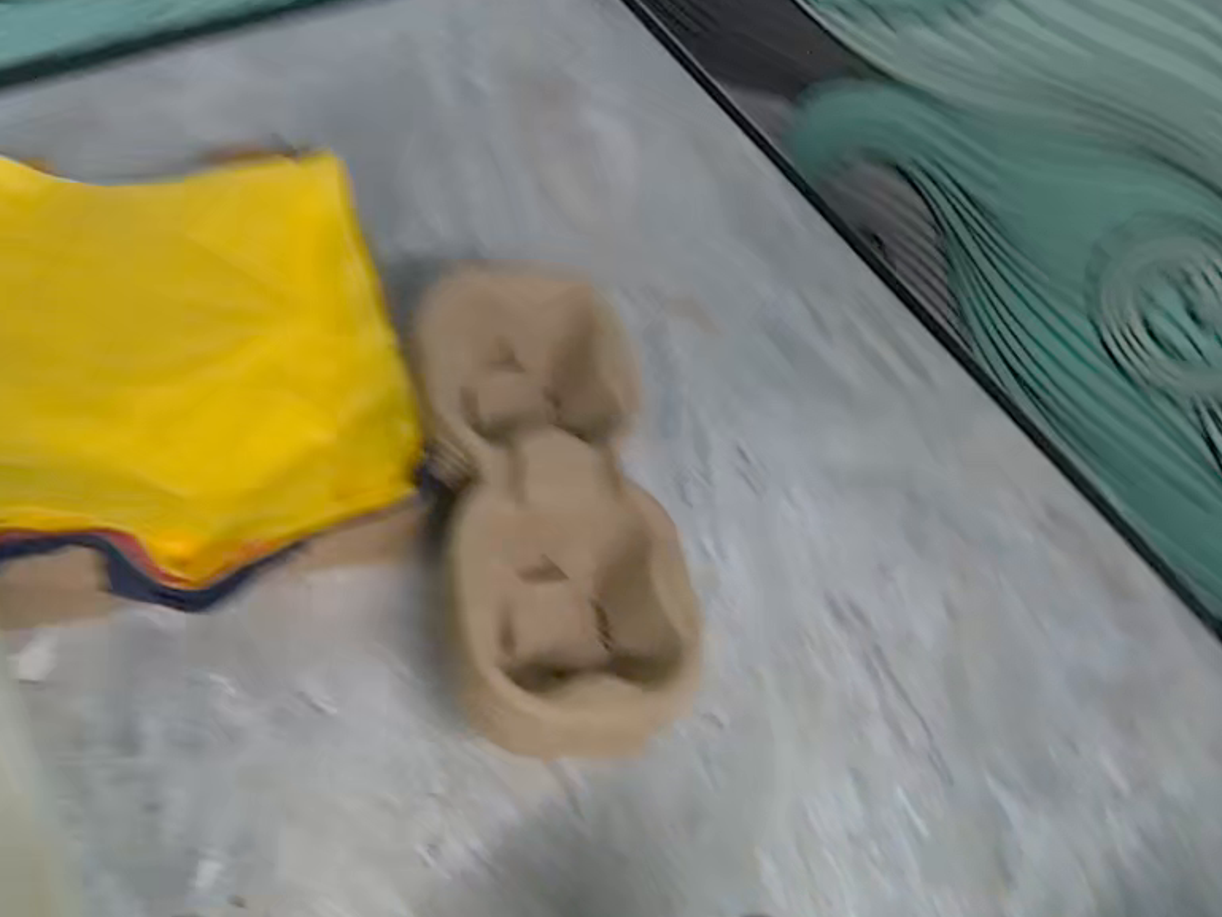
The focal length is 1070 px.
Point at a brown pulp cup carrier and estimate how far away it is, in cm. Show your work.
Location: (568, 577)
Opposite edges: (450, 598), (692, 586)
Size in the image = sqrt((692 - 450)^2 + (598 - 586)^2) = 242 px
Physical size ≈ 10.5 cm
Distance = focal length * physical size / size in the image = 1070 * 10.5 / 242 = 46.4 cm
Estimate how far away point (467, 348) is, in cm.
52.8
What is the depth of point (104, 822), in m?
0.423
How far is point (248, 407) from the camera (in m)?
0.493
